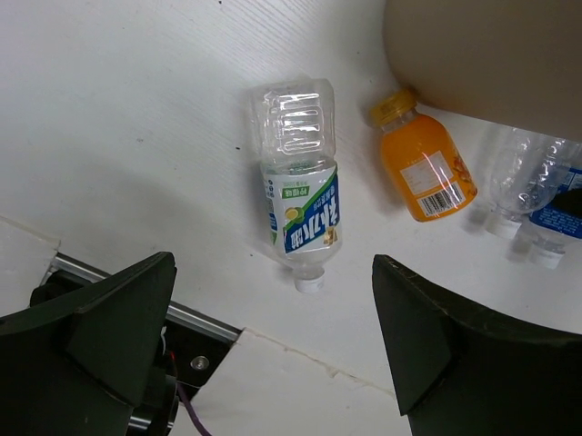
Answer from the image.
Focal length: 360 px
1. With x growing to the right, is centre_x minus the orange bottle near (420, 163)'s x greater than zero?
no
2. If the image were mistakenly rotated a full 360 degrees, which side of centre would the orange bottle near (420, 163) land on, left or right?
right
